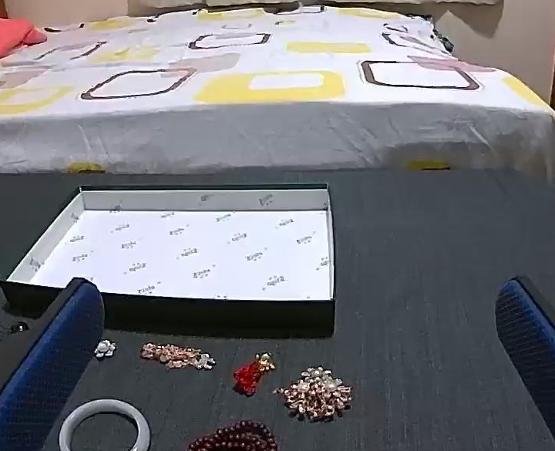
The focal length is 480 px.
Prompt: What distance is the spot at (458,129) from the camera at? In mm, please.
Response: 695 mm

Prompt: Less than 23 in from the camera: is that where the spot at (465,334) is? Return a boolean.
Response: true

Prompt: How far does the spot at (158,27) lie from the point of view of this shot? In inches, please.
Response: 64.4 in

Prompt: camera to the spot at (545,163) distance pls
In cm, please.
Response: 70.2 cm

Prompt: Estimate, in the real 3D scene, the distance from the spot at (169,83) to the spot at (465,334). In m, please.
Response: 0.740 m

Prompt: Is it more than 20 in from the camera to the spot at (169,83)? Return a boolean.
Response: true

